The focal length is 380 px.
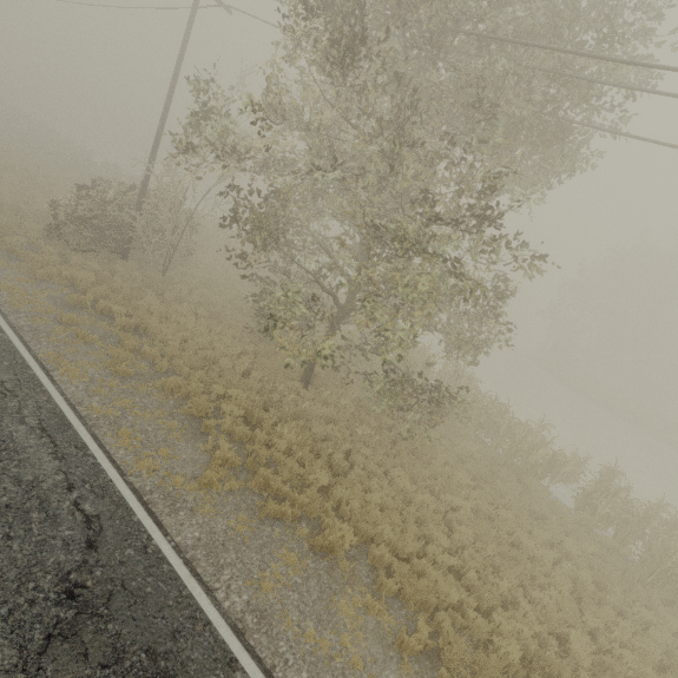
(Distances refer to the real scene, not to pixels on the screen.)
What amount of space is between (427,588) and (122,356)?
9.87 meters

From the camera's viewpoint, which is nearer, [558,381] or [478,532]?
[478,532]

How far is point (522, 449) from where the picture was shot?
1470cm

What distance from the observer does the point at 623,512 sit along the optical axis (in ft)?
43.8

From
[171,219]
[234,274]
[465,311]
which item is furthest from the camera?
[234,274]

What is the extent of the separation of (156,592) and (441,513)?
7490mm

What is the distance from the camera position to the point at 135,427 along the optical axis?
9234 millimetres

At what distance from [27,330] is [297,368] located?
326 inches

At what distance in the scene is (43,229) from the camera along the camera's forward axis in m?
17.2

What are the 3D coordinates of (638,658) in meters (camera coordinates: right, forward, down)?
(6.81, 8.27, 7.26)

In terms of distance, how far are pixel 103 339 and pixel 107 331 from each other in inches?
21.2

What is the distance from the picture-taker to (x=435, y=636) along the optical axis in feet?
23.9

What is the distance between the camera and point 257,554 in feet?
24.3

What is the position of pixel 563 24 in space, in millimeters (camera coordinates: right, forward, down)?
(4713, 7781, -6602)

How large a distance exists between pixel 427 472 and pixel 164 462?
7686 millimetres

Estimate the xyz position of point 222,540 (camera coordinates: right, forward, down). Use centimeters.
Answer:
(-226, 742, 393)

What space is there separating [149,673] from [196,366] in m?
8.72

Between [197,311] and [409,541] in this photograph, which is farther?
[197,311]

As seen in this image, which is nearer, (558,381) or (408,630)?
(408,630)

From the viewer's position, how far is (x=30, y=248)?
1600 centimetres

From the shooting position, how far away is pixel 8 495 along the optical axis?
6.46m

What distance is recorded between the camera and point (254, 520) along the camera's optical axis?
316 inches

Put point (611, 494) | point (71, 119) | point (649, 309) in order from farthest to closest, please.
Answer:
point (71, 119) > point (649, 309) > point (611, 494)
